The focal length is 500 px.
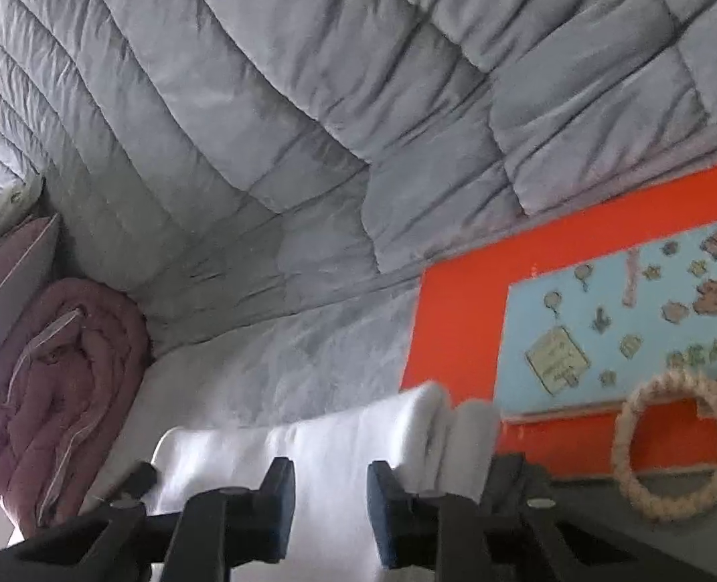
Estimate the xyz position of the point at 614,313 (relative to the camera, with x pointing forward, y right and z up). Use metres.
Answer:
(0.213, 0.121, -0.008)

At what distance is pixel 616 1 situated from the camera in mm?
212

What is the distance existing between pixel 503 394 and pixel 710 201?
14.9cm

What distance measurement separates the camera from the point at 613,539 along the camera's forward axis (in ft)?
0.221

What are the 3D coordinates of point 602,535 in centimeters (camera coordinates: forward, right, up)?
(7.0, 4.2, -4.0)

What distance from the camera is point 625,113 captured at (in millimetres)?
233

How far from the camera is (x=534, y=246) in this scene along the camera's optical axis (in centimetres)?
29.0

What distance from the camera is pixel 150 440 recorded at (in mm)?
637

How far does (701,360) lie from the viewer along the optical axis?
164 mm

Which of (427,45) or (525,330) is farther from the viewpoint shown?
(427,45)

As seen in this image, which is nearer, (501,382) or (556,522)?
(556,522)

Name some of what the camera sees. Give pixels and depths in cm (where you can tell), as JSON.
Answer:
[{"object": "orange book", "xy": [464, 321], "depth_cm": 30.4}, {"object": "light-blue book", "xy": [651, 321], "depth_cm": 19.4}, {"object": "rope ring", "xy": [678, 441]}]

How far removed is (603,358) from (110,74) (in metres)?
0.562

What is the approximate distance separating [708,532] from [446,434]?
0.364 ft

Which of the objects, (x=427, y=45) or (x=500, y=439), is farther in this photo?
(x=427, y=45)

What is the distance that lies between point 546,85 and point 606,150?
2.08 inches

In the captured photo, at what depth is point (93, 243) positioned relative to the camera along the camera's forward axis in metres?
0.806

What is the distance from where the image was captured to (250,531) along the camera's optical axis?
8.6 cm
